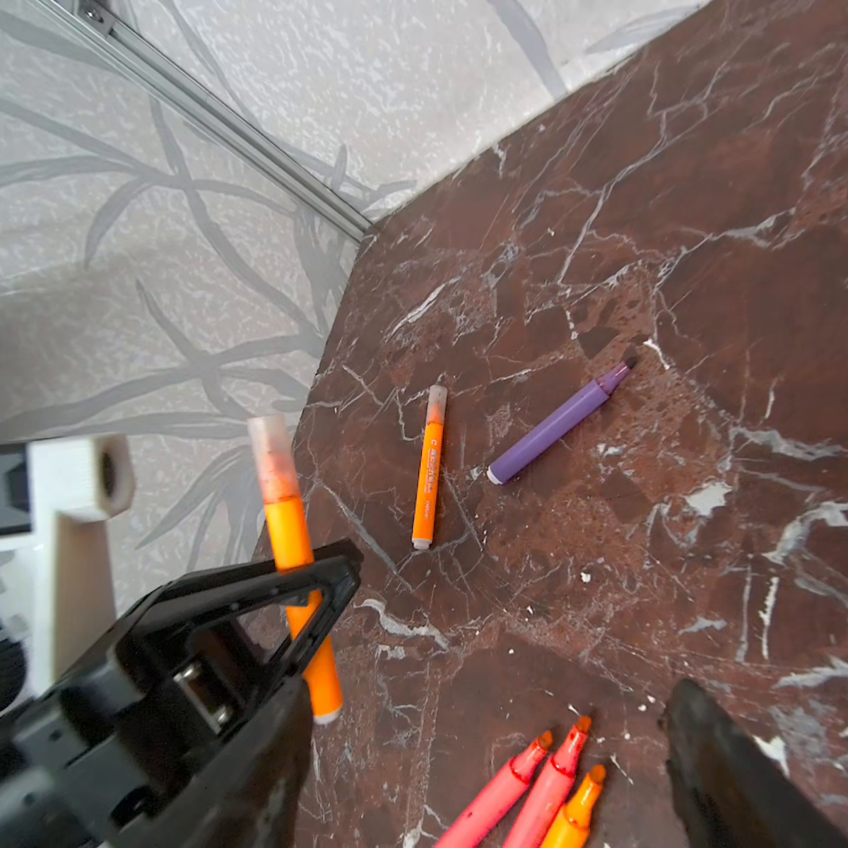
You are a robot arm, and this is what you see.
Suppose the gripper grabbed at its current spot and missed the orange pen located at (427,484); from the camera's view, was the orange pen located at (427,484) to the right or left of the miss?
Left.

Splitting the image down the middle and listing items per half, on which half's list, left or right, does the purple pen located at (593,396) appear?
Right.

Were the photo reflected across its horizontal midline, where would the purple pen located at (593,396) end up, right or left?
Right.

